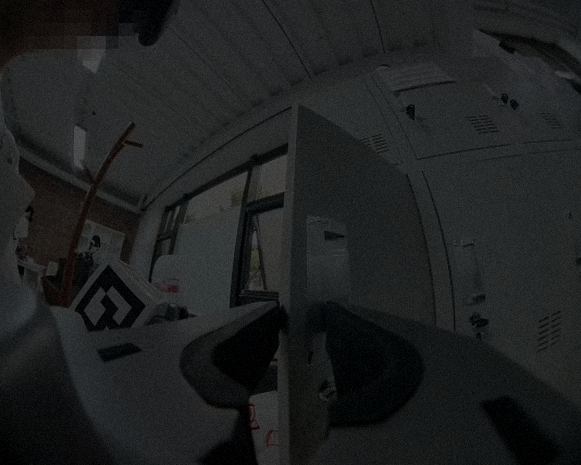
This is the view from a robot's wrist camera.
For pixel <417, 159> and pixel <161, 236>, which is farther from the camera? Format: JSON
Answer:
{"result": "pixel <161, 236>"}
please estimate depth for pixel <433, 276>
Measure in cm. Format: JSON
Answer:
{"result_cm": 20}
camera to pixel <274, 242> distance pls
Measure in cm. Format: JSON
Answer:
{"result_cm": 152}
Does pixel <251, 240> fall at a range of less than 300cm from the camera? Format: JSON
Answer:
{"result": true}
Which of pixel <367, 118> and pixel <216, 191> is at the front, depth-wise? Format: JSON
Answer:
{"result": "pixel <367, 118>"}
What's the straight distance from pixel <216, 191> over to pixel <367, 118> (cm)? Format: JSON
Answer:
{"result_cm": 227}
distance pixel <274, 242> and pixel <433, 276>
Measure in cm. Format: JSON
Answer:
{"result_cm": 137}
